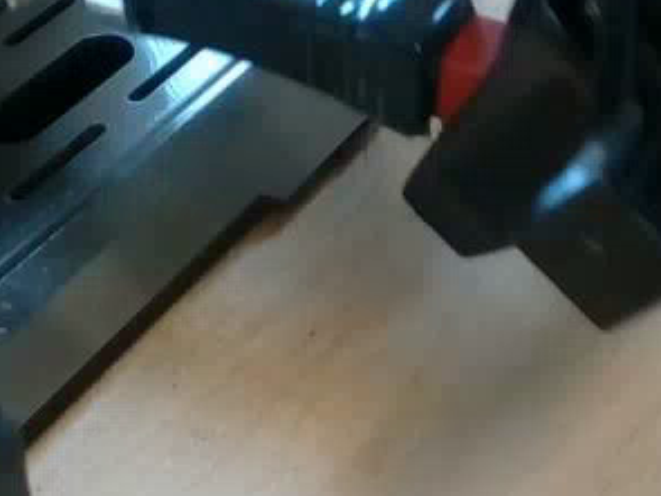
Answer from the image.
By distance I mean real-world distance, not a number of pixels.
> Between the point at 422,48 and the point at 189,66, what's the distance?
15.7 centimetres
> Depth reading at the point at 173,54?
41.0 centimetres
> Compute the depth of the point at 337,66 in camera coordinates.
27.6 centimetres
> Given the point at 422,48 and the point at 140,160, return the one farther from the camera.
The point at 140,160
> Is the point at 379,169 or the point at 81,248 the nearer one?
The point at 81,248
